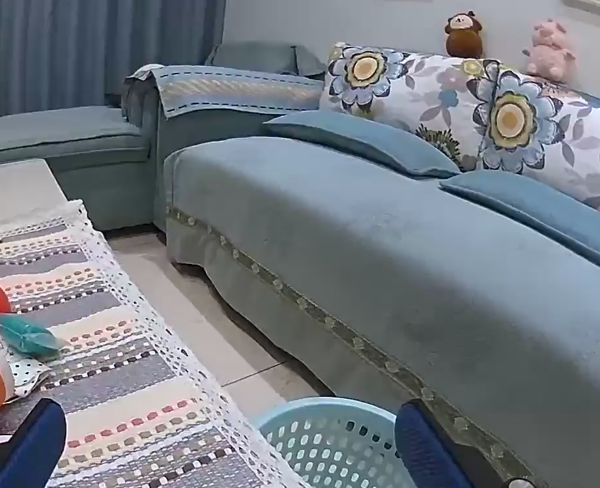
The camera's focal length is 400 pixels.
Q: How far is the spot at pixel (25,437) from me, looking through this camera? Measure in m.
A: 0.068
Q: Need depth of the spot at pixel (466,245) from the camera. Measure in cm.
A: 67.7
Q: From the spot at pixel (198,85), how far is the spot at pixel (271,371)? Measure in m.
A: 0.915
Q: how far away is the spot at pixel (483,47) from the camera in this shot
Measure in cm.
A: 128.3
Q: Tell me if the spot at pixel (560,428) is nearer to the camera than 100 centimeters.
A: yes
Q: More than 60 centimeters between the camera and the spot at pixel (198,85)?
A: yes
